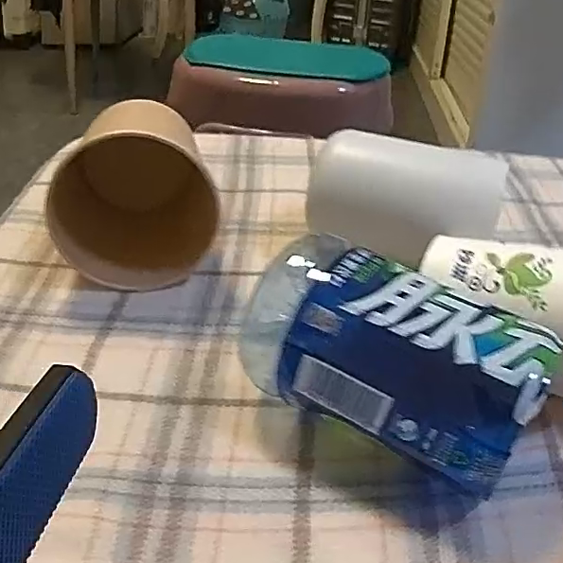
With only the camera's flash as light, would the brown paper cup located at (x=130, y=210) receive less flash light than the blue-labelled bottle located at (x=356, y=338)? -> Yes
If a grayscale depth render shows close things white and distant things black, which would be whiter, the blue-labelled bottle located at (x=356, y=338) or the white cup located at (x=382, y=193)? -> The blue-labelled bottle
If the picture stays fixed, which way must the frame move to put the brown paper cup located at (x=130, y=210) in the centre, right or left? -> Left
If the image were rotated 180 degrees, which side would the white cup located at (x=382, y=193) be on, right or left? -> Left
Reading the picture as a north-up map, is the white cup located at (x=382, y=193) further south than the blue-labelled bottle located at (x=356, y=338)? -> No
If the goal is to get the white cup located at (x=382, y=193) nearer the photo's vertical midline, should I tap its left or right side? -> Right
